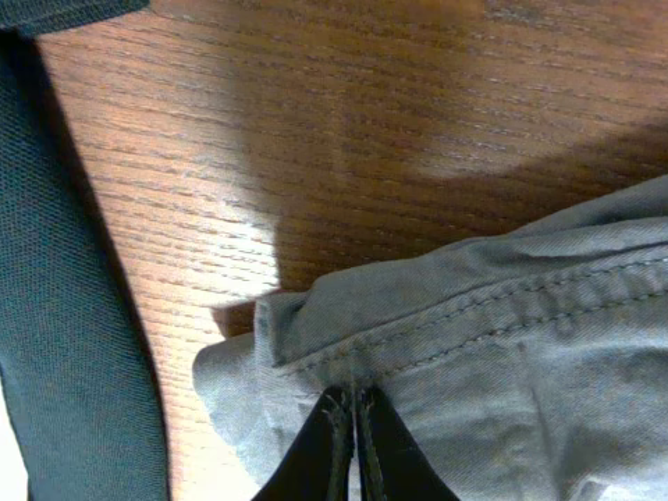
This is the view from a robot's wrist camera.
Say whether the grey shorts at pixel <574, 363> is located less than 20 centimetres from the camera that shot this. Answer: yes
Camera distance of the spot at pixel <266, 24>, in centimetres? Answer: 8.7 centimetres
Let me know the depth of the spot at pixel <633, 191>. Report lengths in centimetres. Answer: 9.0 centimetres
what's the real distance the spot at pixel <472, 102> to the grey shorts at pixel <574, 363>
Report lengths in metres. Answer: 0.060 metres
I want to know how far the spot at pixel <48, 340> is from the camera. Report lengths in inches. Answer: 4.7 inches
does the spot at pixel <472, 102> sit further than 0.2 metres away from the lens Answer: no
